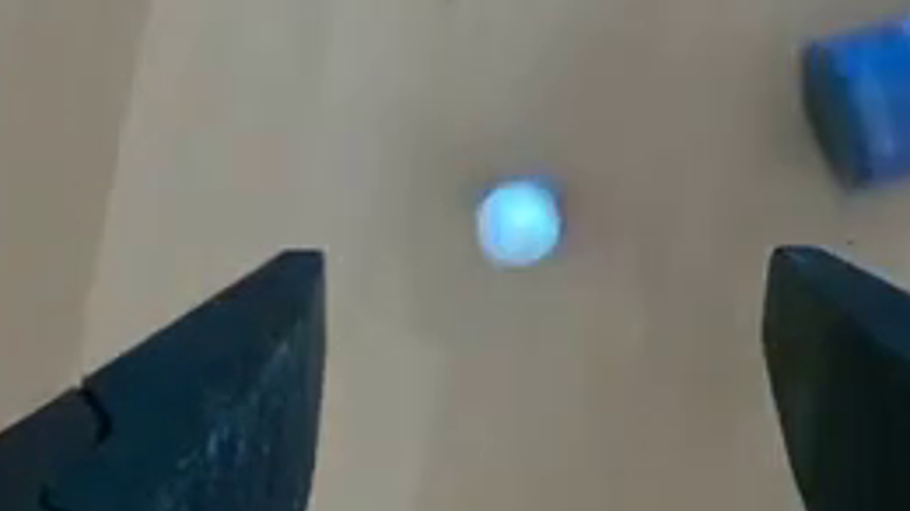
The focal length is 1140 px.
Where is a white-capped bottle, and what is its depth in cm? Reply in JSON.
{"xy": [512, 222], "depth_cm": 25.1}
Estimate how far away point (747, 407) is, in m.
0.276
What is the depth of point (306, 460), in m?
0.099
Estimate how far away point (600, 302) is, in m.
0.279
